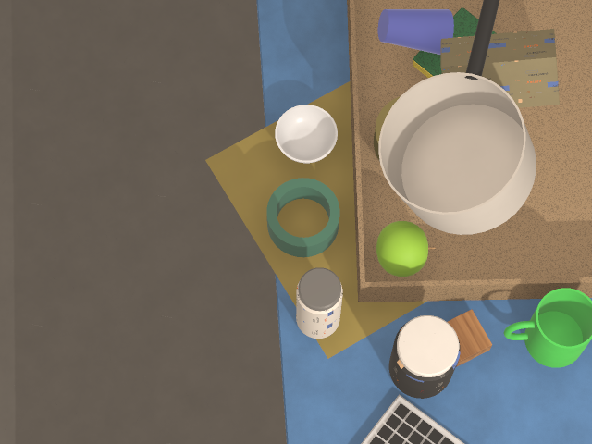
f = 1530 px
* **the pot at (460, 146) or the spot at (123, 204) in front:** the pot at (460, 146)
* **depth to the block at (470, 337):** 2.12 meters
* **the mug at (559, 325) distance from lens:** 2.16 meters
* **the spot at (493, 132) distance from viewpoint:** 2.15 meters
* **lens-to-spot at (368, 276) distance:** 2.18 meters
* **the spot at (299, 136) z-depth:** 2.25 meters
